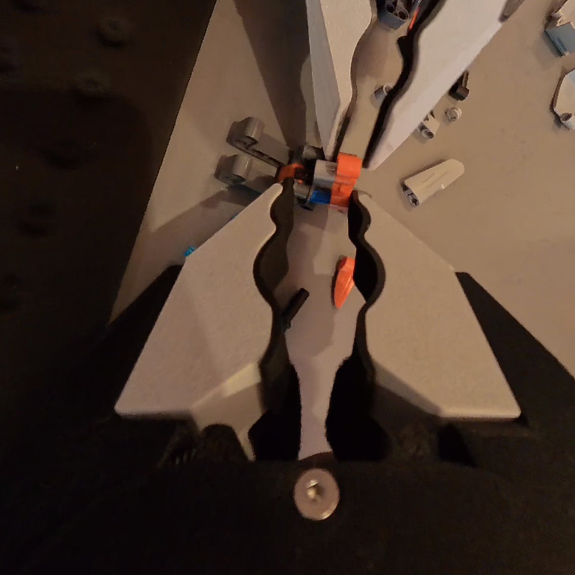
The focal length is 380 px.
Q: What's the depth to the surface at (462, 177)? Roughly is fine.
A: The depth is 20 centimetres.
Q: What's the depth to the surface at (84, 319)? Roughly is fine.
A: The depth is 13 centimetres.
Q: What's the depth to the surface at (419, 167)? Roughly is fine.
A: The depth is 19 centimetres.
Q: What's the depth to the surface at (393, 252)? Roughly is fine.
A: The depth is 10 centimetres.
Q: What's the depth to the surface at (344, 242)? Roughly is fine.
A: The depth is 18 centimetres.
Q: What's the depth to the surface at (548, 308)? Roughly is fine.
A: The depth is 23 centimetres.
